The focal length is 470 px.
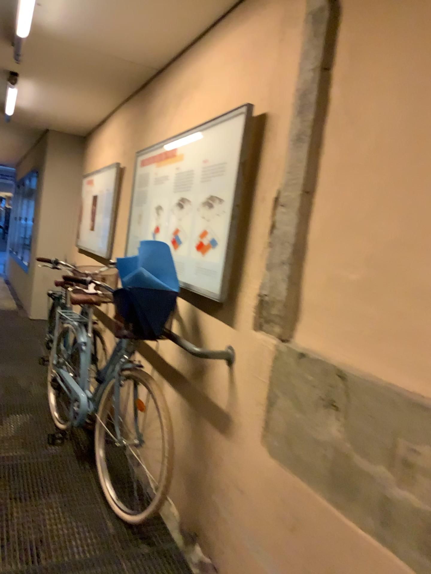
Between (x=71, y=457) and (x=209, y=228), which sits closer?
(x=209, y=228)

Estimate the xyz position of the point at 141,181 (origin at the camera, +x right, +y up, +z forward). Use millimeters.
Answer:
(-547, 741, 3535)

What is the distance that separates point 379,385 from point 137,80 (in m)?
3.28

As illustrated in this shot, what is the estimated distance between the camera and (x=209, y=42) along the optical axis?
9.16ft

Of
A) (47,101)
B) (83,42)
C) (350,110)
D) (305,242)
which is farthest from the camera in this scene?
(47,101)

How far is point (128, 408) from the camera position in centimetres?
230

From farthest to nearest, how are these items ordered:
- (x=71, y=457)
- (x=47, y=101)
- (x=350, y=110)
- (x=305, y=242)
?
(x=47, y=101) → (x=71, y=457) → (x=305, y=242) → (x=350, y=110)

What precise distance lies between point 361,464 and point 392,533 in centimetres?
19

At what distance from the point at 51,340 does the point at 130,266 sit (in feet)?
4.30

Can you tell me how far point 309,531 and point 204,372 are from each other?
972 mm

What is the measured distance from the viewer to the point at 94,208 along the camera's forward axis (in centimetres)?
487

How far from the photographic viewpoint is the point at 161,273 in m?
2.37

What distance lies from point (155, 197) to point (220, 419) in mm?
1637

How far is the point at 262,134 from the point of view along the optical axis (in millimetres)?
2086

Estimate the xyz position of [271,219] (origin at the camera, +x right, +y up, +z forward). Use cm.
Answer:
(24, 25, 196)

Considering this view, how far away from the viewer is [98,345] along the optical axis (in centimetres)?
296

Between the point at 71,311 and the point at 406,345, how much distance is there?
236 cm

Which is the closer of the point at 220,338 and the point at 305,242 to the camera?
the point at 305,242

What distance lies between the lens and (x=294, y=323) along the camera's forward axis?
181 centimetres

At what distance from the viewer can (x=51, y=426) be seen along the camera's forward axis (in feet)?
10.2

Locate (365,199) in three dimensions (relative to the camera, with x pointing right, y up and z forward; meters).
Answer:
(0.49, 0.26, 1.52)

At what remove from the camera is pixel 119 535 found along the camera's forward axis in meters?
2.12

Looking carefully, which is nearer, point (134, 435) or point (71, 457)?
point (134, 435)
